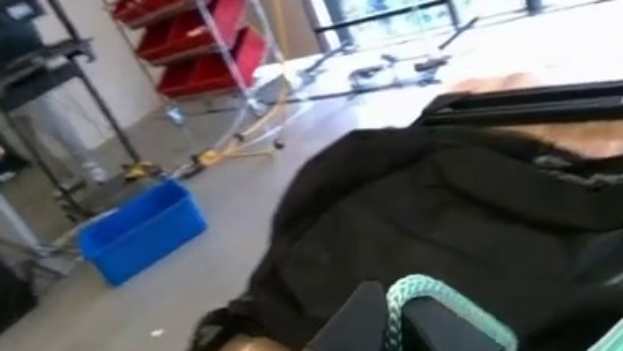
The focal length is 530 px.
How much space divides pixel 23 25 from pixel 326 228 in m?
3.276

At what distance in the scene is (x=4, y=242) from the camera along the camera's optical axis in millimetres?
3037

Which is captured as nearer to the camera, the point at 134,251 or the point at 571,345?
the point at 571,345

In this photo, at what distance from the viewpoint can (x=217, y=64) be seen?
12.635ft

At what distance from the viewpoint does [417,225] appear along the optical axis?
20.36 inches

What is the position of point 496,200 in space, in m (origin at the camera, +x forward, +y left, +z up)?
(0.513, -0.183, -0.025)

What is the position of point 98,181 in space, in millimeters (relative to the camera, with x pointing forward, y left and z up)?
(3669, 1458, -45)

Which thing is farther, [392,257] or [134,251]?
[134,251]

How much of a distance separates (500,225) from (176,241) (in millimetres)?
2365

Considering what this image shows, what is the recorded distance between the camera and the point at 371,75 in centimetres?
354.2

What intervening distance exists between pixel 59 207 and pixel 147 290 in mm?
1508

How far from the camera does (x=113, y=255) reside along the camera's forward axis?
2.590 meters

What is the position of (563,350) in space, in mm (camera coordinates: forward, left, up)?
(340, -171, -118)

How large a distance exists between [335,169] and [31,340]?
8.183ft

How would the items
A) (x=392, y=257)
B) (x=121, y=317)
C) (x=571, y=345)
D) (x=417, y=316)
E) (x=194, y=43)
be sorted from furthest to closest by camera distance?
(x=194, y=43) → (x=121, y=317) → (x=392, y=257) → (x=571, y=345) → (x=417, y=316)

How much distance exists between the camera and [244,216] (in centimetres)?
271.1

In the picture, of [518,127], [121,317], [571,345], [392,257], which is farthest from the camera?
[121,317]

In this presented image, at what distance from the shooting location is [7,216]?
10.121ft

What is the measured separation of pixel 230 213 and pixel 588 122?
2318 millimetres

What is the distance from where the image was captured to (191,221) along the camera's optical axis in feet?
8.791

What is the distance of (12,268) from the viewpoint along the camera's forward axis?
2.904 m

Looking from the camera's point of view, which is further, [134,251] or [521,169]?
[134,251]

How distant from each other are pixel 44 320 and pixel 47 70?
1.532 m
